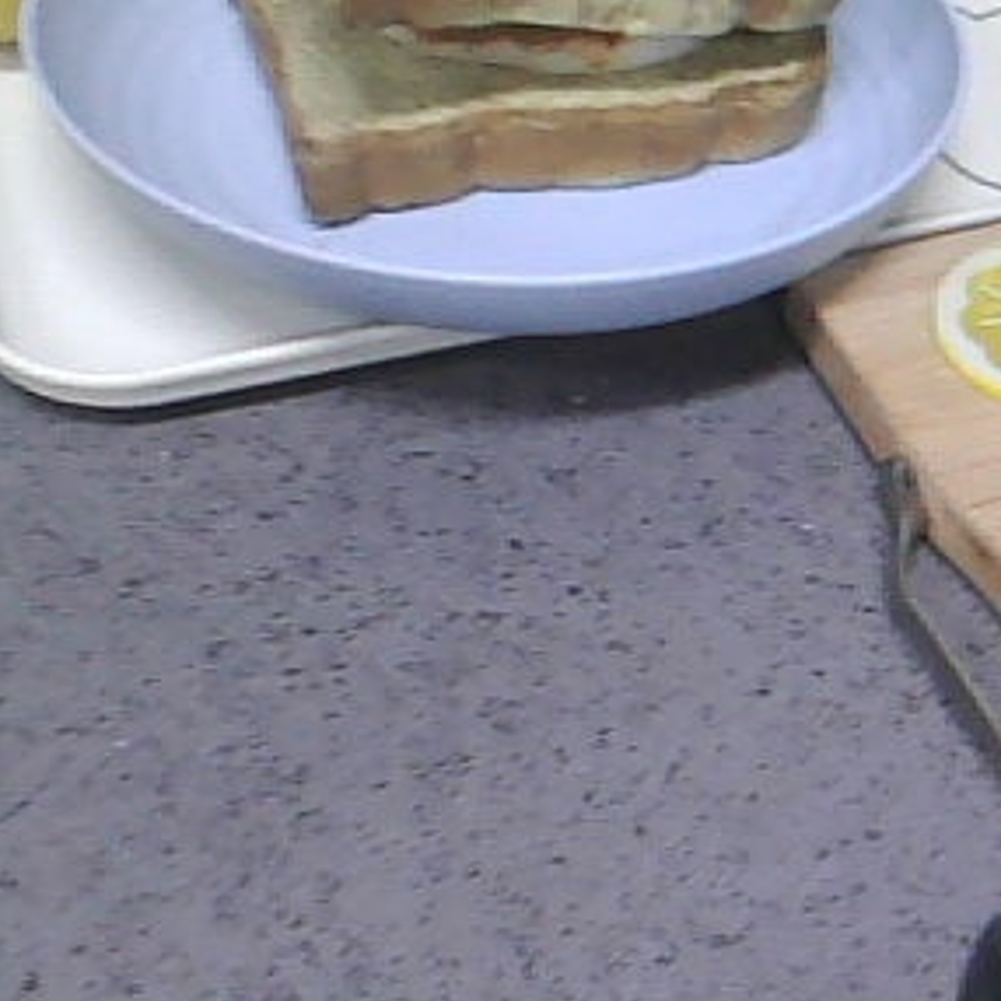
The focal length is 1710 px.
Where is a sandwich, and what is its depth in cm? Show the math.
Position in the image: (414, 99)
Endpoints: (281, 110), (817, 110)
Apparent size = 817 - 281 = 536 px
Real size: about 12.9 cm
Distance from the camera = focal length * real size / apparent size = 1710 * 12.9 / 536 = 41.2 cm
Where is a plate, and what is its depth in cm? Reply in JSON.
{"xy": [155, 85], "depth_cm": 43.5}
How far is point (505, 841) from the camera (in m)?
0.327
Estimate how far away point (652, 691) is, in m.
0.351
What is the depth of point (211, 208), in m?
0.412
